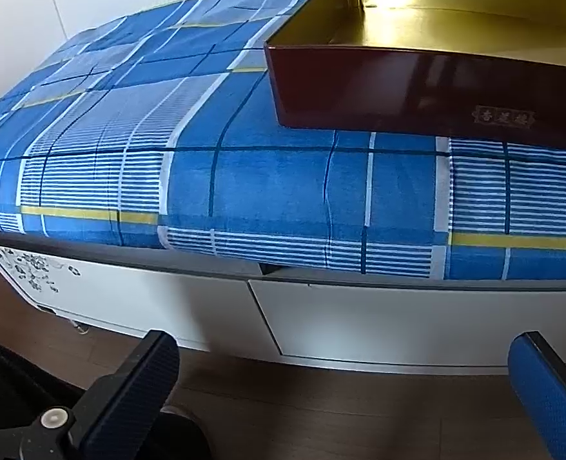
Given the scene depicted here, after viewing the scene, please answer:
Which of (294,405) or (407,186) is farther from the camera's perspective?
(294,405)

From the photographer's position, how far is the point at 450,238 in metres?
0.203

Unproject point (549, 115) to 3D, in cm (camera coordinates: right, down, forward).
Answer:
(14.4, -6.2, 17.3)

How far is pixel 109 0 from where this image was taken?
0.674 metres

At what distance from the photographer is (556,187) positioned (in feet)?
0.599

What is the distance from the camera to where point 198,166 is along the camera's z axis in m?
0.254

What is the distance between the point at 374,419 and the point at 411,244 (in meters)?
0.394

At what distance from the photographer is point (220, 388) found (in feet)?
1.949

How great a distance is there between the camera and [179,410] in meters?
0.579

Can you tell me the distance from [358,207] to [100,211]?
0.194 m

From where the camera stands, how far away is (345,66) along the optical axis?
0.201 metres

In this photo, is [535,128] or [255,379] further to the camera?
[255,379]

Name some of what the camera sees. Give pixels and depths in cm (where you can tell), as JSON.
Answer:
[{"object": "blue checked cloth", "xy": [280, 179], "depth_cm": 23.4}, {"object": "white cabinet", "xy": [474, 320]}]

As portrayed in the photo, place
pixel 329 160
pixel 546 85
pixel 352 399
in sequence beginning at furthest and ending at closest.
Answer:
1. pixel 352 399
2. pixel 329 160
3. pixel 546 85

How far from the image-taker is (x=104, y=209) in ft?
0.922

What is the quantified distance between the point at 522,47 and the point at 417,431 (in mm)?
494

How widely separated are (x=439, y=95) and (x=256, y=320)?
0.312 meters

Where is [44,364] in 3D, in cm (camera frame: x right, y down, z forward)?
(-51.8, 28.6, 70.0)
